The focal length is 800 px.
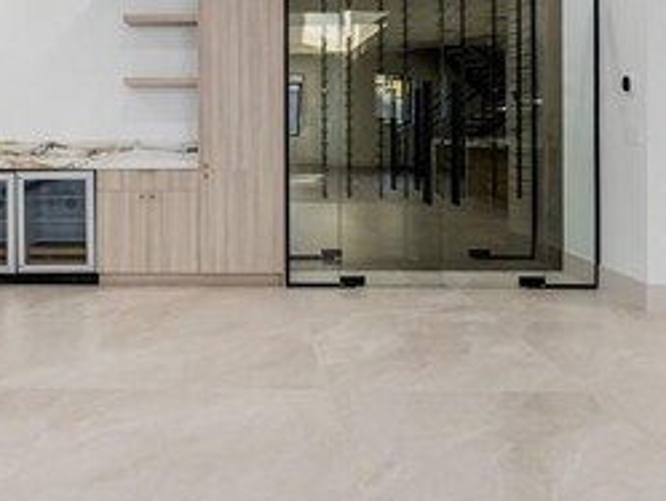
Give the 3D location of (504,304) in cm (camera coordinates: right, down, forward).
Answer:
(115, 33, 613)

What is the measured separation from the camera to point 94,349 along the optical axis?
4534mm

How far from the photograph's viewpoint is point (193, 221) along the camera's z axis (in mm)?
6207

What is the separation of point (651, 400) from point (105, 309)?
10.7 feet

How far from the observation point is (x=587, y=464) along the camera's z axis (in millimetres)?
3408

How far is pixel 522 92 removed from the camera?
6.77 m

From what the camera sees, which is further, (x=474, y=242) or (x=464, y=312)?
(x=474, y=242)

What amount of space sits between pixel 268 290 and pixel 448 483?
329 cm

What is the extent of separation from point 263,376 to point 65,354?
113 centimetres

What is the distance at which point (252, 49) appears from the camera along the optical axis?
6.09m

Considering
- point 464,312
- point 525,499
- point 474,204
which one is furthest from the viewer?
point 474,204

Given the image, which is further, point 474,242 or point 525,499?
point 474,242

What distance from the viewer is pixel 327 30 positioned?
6275 millimetres

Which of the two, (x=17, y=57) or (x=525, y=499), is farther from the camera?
(x=17, y=57)

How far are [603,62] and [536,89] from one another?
534mm

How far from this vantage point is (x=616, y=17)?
6.21 m

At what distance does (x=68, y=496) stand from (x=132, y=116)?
14.3 ft

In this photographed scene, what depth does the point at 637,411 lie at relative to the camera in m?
4.06

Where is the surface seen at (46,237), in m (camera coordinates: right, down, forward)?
(-2.28, -0.09, 6.18)

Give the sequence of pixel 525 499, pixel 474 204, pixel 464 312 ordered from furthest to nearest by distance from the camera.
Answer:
pixel 474 204 > pixel 464 312 > pixel 525 499

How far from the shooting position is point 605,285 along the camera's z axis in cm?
668

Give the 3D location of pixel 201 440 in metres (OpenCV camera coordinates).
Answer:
(-0.55, 0.75, 3.36)

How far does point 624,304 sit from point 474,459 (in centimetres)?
329
